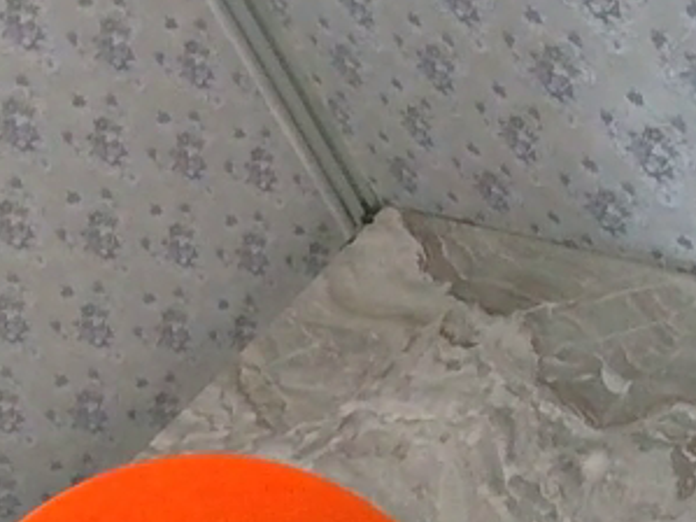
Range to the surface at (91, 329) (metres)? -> 0.842 metres
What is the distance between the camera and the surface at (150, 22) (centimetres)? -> 82.0 centimetres
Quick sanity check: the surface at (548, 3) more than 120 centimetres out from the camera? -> No
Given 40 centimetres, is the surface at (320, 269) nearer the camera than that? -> No
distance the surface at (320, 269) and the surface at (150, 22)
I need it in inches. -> 12.9 inches
